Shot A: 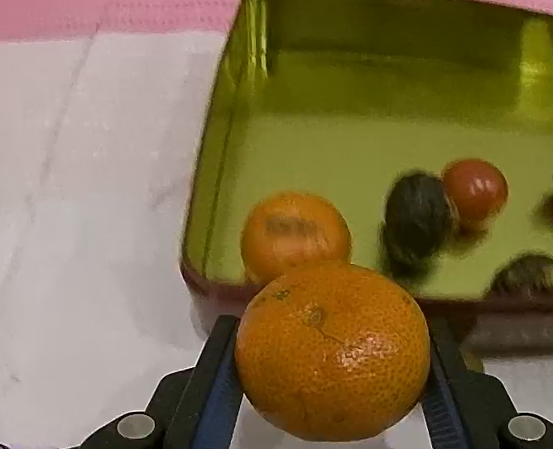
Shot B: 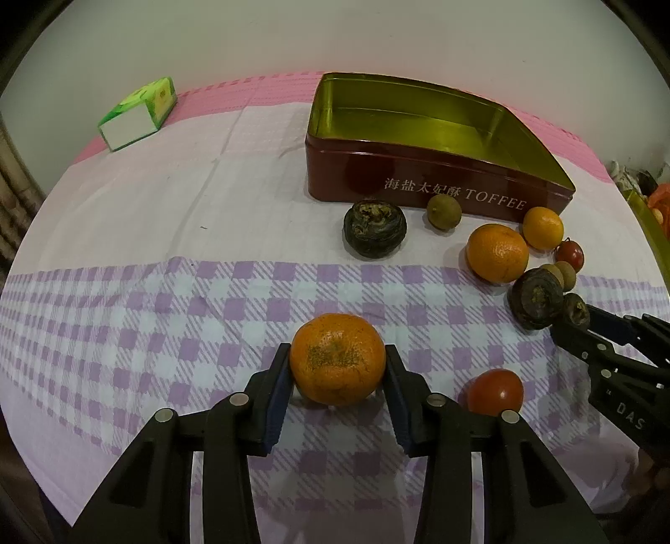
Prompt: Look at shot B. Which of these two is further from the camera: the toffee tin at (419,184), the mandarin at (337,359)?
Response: toffee tin

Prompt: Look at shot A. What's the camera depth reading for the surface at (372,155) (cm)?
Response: 24.4

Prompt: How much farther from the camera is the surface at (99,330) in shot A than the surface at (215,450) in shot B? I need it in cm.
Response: 14.4

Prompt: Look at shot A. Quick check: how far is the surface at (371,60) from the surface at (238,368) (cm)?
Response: 22.5

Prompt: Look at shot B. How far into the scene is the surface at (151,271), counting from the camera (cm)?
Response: 14.6

